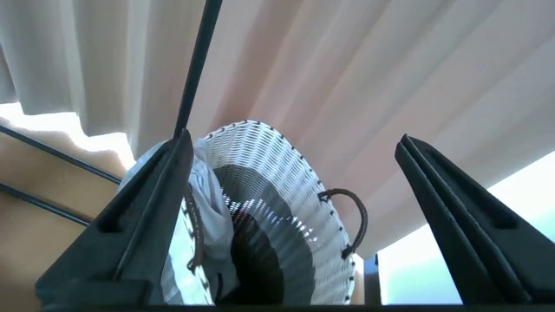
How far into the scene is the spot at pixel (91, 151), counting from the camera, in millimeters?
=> 869 mm
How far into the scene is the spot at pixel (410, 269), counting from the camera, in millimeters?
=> 899 mm
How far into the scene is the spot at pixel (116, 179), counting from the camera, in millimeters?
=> 855 mm
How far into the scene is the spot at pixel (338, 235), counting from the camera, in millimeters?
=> 561 mm
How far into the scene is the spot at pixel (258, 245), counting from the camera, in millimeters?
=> 842 mm
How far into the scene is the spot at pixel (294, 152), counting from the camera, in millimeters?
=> 665 mm
